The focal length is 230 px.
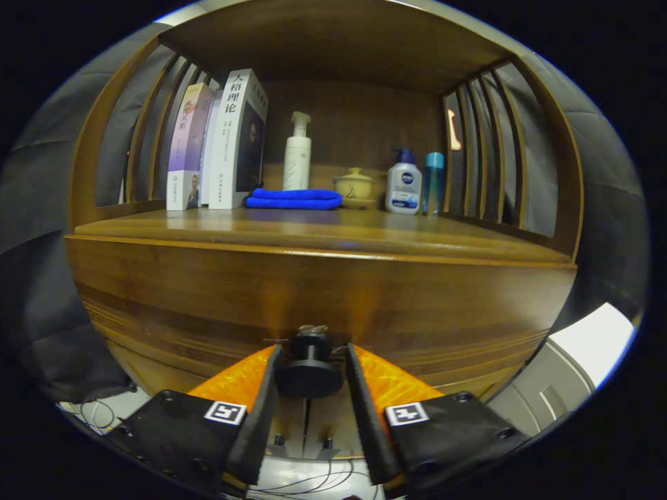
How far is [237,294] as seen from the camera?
128mm

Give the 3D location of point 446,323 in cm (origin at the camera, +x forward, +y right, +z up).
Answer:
(14.1, 8.2, -5.9)

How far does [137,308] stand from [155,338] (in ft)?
0.11

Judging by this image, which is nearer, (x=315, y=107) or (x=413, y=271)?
(x=413, y=271)

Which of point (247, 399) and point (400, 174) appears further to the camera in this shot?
point (400, 174)

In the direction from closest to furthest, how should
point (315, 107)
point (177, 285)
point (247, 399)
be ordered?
point (247, 399) < point (177, 285) < point (315, 107)

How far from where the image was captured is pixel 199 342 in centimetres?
13.5

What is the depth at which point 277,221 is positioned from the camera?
0.18m

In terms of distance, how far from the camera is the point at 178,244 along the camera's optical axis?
0.393 feet

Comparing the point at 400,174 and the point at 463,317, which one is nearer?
the point at 463,317

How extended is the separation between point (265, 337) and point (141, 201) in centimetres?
28.1

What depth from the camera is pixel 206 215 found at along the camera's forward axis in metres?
0.20

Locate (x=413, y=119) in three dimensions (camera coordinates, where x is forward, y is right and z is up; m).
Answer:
(0.415, 0.186, 0.344)

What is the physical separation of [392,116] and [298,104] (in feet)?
0.69

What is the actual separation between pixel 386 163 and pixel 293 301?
0.42 meters

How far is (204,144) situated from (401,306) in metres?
0.34

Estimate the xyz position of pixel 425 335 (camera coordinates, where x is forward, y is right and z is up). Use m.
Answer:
(0.143, 0.067, -0.070)

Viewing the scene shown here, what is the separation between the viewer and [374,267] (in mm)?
128

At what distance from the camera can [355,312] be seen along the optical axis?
13.6 cm

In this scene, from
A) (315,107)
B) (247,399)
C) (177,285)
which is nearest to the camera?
(247,399)

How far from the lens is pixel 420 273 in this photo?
12.8 cm

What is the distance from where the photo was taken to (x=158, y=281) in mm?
121

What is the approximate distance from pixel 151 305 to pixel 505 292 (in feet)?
0.89
